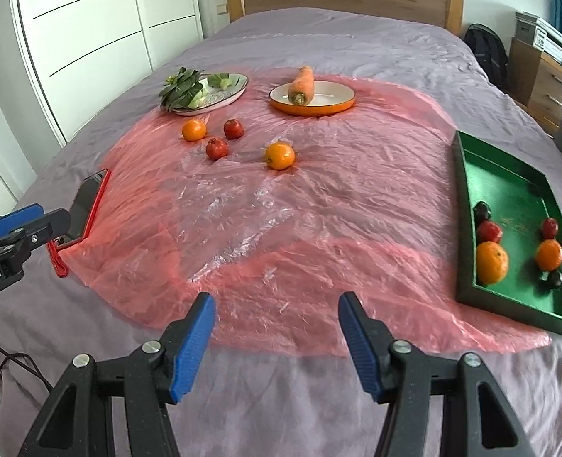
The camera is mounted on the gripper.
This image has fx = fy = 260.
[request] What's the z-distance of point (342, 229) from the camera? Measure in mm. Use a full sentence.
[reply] In camera coordinates, point (342, 229) has a depth of 246 mm.
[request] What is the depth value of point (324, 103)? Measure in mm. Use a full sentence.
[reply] The camera sees point (324, 103) at a depth of 443 mm.
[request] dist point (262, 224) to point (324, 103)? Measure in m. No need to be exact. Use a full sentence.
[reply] distance from point (262, 224) to point (324, 103) is roughly 0.32 m
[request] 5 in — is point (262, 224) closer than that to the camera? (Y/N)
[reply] N
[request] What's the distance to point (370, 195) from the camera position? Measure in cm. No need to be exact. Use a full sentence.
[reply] Measured from the camera, point (370, 195) is 27 cm away.
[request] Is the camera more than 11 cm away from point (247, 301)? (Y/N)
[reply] Y
